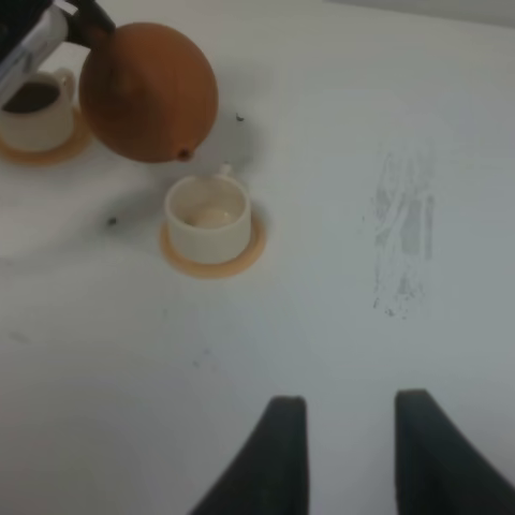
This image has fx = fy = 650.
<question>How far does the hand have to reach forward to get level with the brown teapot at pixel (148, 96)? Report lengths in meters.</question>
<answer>0.30 meters.</answer>
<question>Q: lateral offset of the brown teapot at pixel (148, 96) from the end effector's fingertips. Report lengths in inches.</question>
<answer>Left: 4 inches.</answer>
